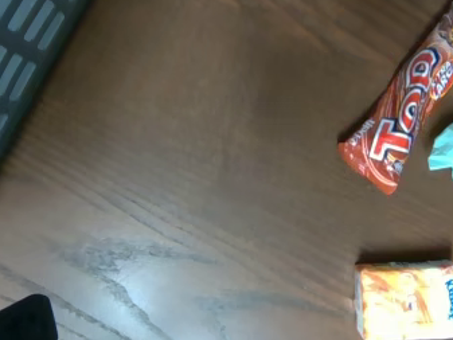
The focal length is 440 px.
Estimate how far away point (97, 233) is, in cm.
32.3
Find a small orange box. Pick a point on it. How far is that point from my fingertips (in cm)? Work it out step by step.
Where the fingertips would meet: pixel (257, 321), depth ≈ 9.5 cm
Small orange box: pixel (409, 305), depth ≈ 30.7 cm
Ahead = object depth − fingertip depth = 30.7 − 9.5 = 21.2 cm
Right of the fingertips ≈ 10.5 cm
Down from the fingertips ≈ 6.5 cm
Total distance = √(ahead² + right² + down²) = √(21.2² + 10.5² + 6.5²) = 24.5 cm
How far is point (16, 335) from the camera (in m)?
0.085
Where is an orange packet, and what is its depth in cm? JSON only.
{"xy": [375, 149], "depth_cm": 31.4}
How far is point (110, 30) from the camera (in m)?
0.325
